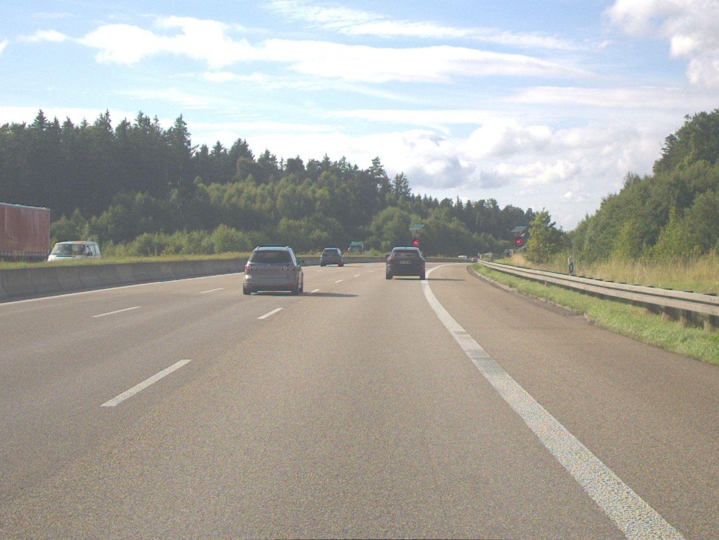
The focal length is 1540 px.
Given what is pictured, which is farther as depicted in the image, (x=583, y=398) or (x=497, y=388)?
(x=497, y=388)

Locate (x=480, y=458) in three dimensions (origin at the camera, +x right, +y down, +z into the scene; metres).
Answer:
(0.86, 1.34, 11.01)

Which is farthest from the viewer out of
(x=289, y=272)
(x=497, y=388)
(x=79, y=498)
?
(x=289, y=272)

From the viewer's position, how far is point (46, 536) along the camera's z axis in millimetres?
7939

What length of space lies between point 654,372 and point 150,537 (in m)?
11.6

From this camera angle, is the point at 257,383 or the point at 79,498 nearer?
the point at 79,498

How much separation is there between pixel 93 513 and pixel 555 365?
11.7 m

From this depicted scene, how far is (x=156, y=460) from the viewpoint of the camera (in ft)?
35.2

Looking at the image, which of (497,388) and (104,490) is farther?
(497,388)

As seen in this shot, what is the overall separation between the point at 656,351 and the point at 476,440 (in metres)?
10.9

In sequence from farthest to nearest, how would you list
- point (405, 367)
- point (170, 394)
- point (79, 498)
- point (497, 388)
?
1. point (405, 367)
2. point (497, 388)
3. point (170, 394)
4. point (79, 498)

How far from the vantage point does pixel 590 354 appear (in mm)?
21584

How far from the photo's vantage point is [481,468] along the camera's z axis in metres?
10.7

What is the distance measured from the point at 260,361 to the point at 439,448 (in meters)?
8.58

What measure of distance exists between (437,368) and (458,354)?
2.32 metres

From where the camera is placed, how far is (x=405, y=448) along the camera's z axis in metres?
11.5

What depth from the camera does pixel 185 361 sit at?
19.9 metres

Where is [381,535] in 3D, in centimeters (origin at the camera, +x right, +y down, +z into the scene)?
(11, 137, 801)

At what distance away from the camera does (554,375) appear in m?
18.1

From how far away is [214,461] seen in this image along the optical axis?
35.6ft

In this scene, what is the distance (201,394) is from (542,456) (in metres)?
5.43

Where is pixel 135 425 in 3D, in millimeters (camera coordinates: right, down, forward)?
(-1875, 1290, 12886)

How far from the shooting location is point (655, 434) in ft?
40.8
